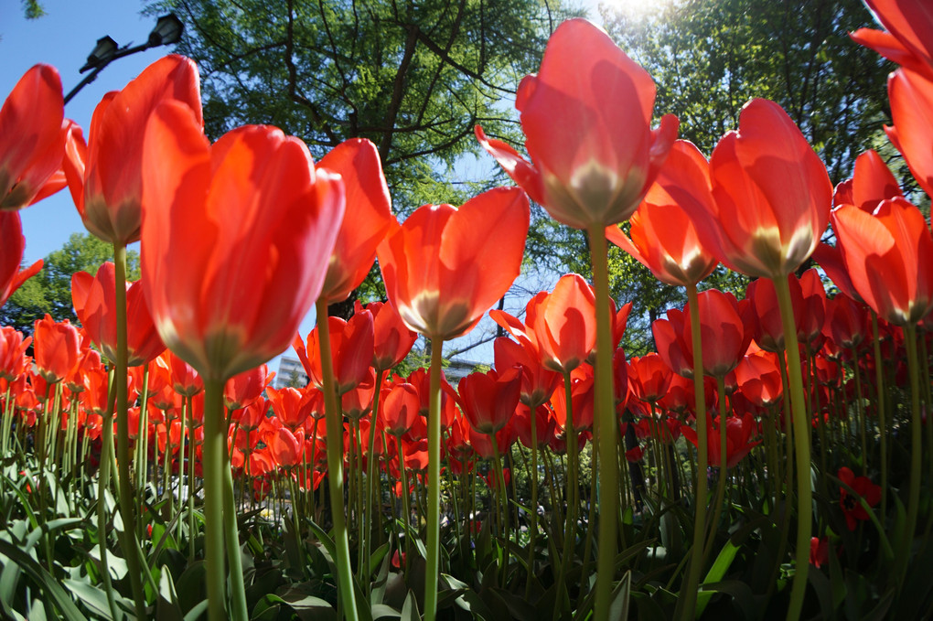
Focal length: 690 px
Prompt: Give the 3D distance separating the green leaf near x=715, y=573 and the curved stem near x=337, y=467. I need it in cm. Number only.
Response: 30.5

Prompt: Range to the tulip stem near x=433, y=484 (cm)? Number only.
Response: 32.2

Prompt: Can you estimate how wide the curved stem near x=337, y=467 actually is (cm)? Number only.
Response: 0.6

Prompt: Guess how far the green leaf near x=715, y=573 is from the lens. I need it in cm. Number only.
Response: 48.0

